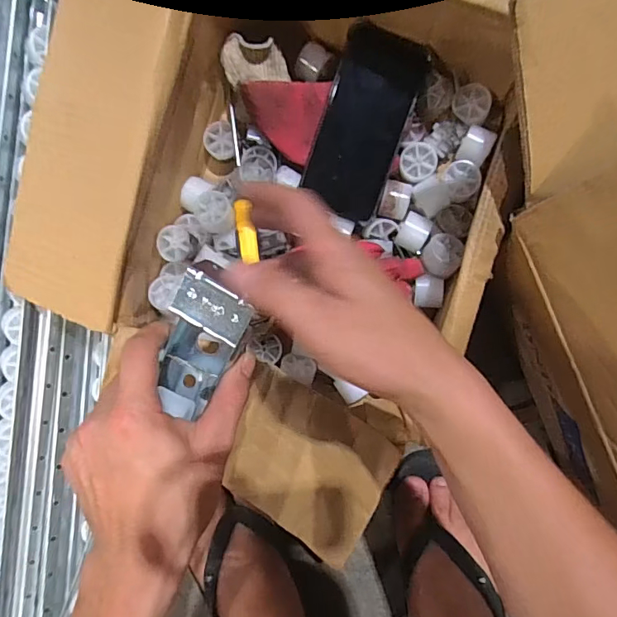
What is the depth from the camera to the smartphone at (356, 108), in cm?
44.0
